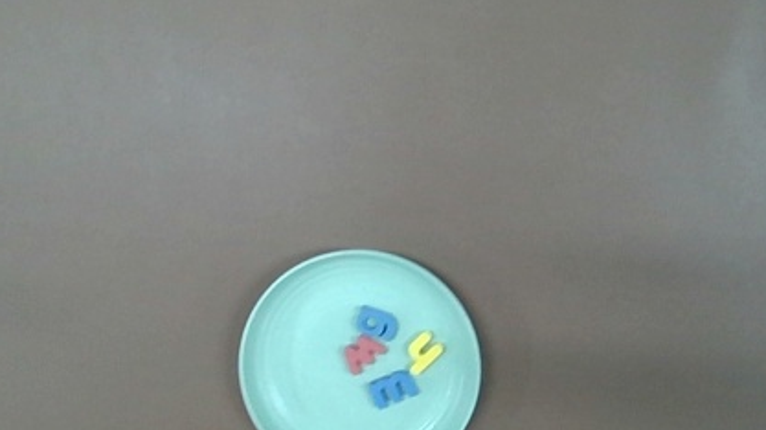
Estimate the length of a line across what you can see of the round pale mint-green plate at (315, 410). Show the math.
Real size ~ 20.0 cm
Edges: (239, 367), (480, 367)
Size in pixels = 480 - 239 = 241 px
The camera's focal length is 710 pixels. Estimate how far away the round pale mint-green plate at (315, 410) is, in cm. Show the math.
Depth = focal length * real size / size in pixels = 710 * 20.0 / 241 = 58.9 cm
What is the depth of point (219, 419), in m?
0.629
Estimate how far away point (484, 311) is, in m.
0.599
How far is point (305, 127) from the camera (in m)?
0.594
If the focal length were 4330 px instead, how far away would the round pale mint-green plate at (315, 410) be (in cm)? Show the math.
Depth = focal length * real size / size in pixels = 4330 * 20.0 / 241 = 359.3 cm
